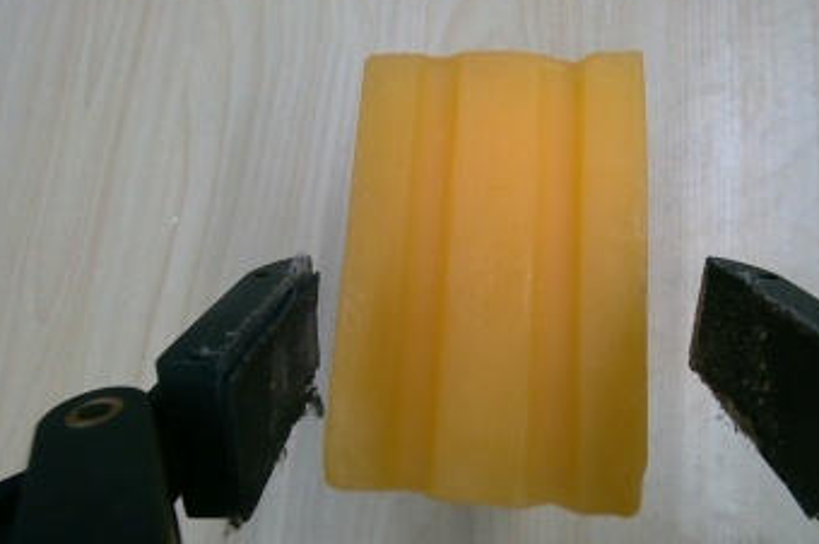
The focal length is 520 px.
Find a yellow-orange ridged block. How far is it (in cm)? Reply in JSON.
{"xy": [490, 391], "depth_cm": 11.3}
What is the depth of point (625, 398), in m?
0.11
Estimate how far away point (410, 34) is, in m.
0.23
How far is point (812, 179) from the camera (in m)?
0.20
